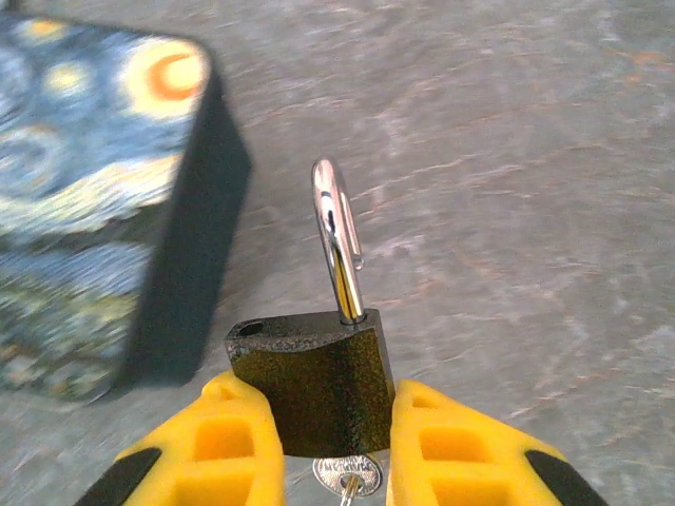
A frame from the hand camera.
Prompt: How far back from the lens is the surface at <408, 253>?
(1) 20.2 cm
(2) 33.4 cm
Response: (1) 20.2 cm

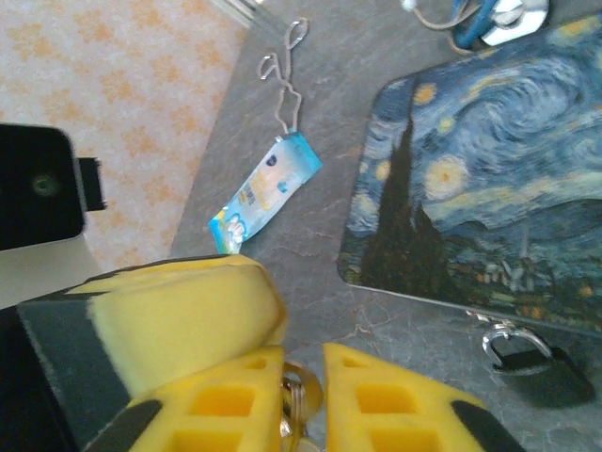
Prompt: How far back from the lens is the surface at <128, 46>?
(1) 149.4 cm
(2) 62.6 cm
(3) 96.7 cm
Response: (2) 62.6 cm

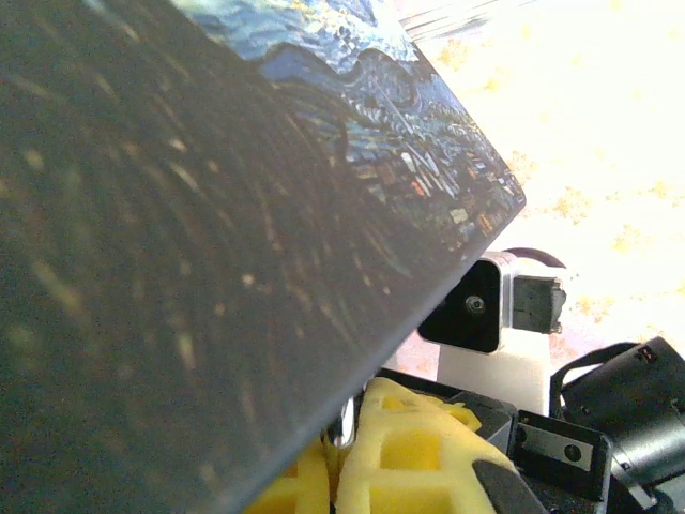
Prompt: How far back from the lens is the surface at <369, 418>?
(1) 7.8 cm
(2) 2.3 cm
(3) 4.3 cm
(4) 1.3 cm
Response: (1) 7.8 cm

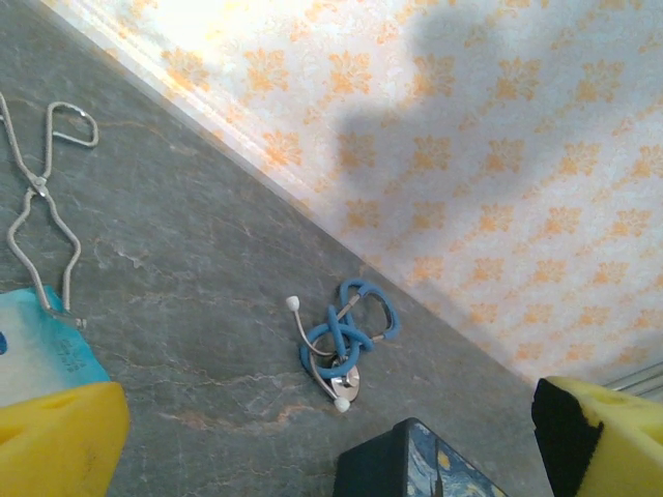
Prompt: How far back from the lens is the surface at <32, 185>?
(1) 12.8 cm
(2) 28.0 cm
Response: (2) 28.0 cm

